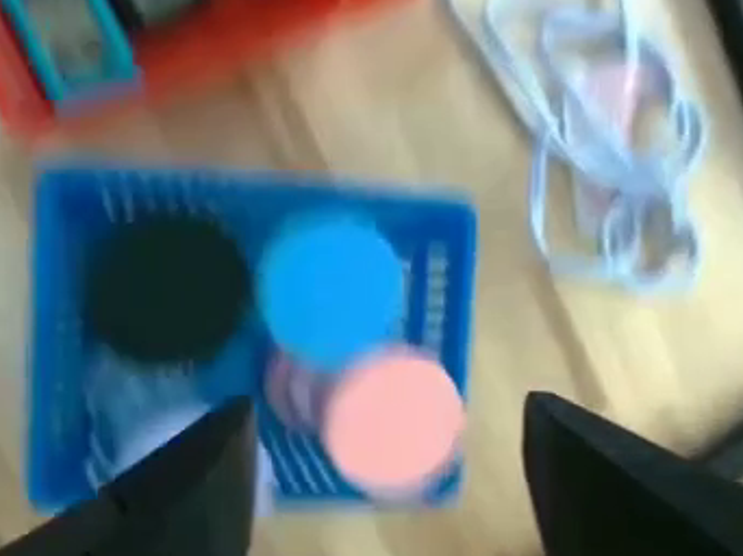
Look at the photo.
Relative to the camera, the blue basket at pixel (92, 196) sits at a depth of 9 in.
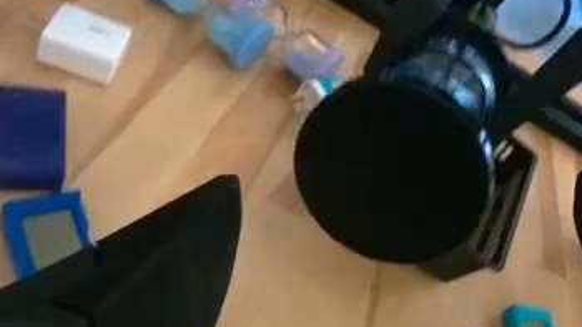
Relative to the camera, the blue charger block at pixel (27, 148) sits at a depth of 11 in.
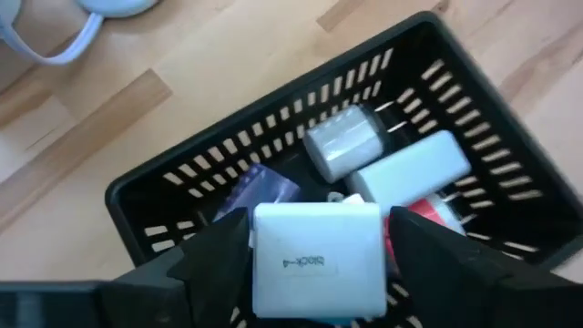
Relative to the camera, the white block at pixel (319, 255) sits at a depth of 3 in.
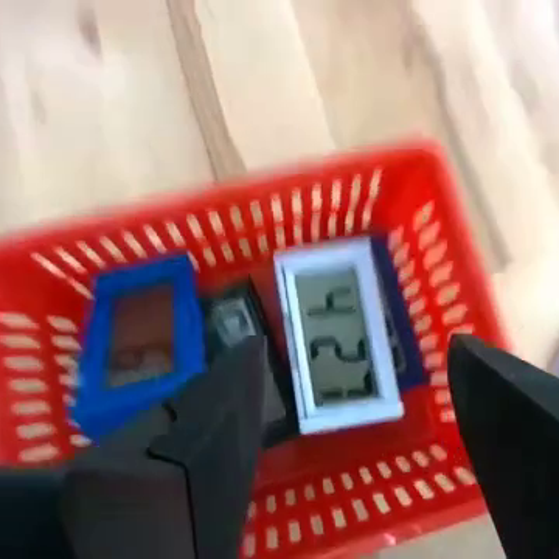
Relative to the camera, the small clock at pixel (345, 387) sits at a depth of 7 in.
